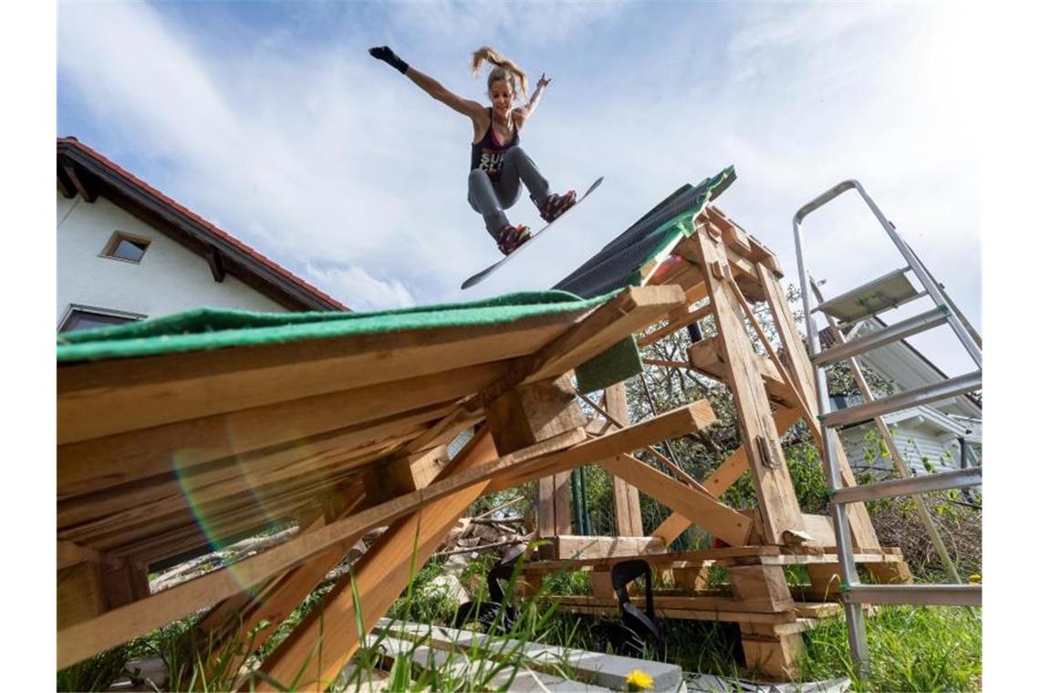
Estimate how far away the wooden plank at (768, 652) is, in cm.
245.5
